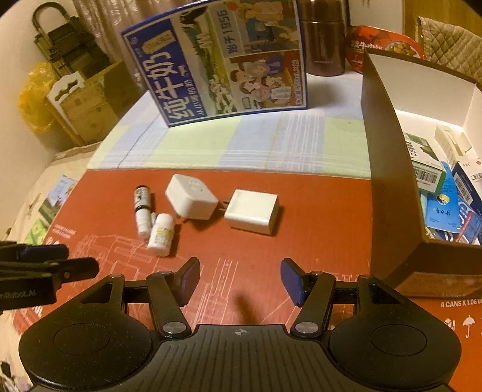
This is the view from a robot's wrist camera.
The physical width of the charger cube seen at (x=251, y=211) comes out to 2.2 inches.
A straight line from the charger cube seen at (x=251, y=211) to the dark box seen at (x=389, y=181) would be 5.6 inches long.
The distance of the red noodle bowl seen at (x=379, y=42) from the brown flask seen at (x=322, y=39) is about 5.6 inches.
